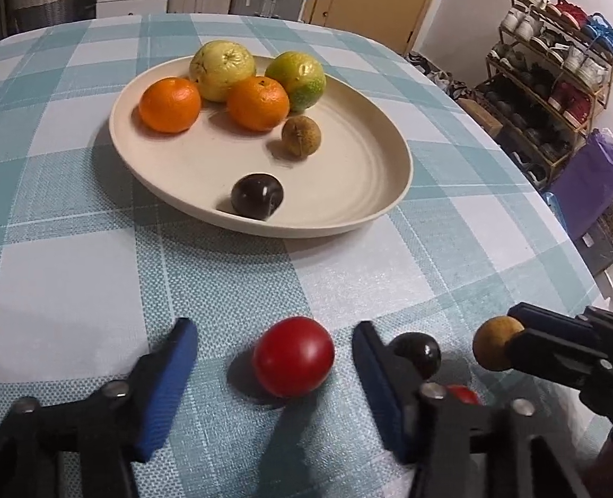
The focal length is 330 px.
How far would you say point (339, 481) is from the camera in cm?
10.7

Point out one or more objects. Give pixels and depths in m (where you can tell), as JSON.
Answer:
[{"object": "shoe rack", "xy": [553, 84]}, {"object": "red tomato", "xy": [294, 365], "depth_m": 0.108}, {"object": "cream plate", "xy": [336, 174], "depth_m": 0.212}]

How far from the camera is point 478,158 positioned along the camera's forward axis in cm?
31.8

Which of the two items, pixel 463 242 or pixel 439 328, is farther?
pixel 463 242

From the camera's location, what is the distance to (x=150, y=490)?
0.275ft

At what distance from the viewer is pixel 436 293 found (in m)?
0.18

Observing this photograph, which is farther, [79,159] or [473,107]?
[473,107]

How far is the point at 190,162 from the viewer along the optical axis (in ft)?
0.59

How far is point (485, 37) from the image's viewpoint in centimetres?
158.4

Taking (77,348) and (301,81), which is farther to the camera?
(301,81)

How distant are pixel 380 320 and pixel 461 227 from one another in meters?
0.12

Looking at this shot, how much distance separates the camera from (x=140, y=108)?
17.1cm

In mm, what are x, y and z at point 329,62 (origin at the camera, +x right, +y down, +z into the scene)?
(33, -231, 360)

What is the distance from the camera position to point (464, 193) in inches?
10.24

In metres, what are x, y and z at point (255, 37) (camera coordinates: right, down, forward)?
(-0.060, -0.274, 0.356)

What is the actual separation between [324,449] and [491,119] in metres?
1.74

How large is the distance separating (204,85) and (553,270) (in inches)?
13.32

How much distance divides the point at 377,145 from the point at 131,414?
0.761ft
